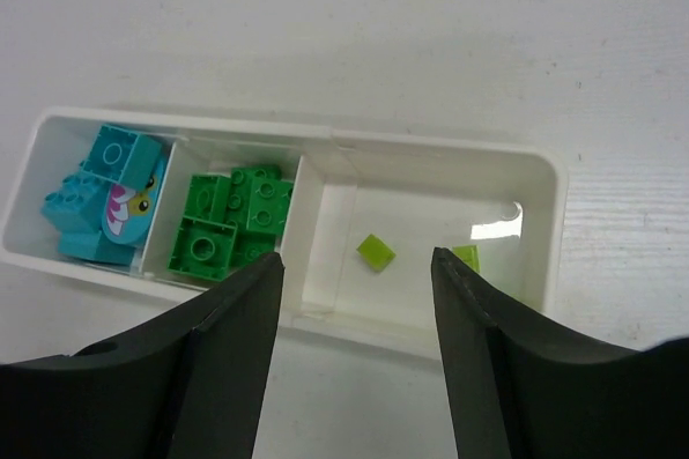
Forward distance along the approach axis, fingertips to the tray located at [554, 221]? Estimated 3.6 centimetres.
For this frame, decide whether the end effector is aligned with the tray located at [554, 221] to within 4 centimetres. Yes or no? no
